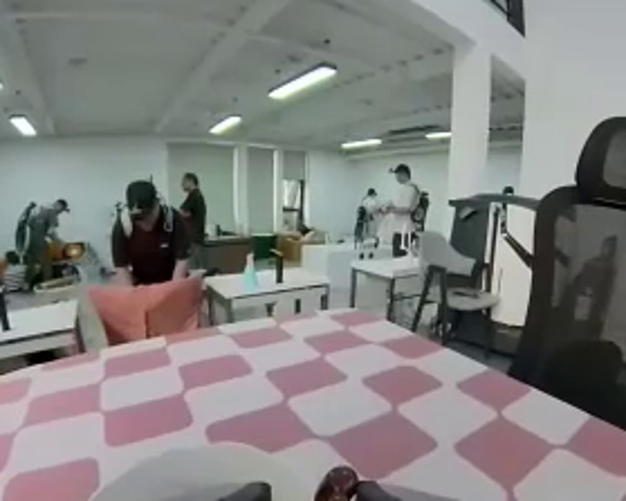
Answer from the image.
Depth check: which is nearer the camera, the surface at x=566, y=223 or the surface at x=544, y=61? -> surface at x=566, y=223
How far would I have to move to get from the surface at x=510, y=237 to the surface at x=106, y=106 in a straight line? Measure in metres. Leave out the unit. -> 5.78
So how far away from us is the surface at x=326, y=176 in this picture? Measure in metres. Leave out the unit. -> 6.96
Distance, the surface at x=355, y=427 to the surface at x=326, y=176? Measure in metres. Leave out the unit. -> 6.89
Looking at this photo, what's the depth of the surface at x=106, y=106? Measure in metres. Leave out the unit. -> 4.90
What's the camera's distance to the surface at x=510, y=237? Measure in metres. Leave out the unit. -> 2.10
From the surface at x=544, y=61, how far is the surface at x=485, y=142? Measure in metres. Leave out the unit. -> 1.38
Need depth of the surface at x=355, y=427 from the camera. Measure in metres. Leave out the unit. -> 0.28
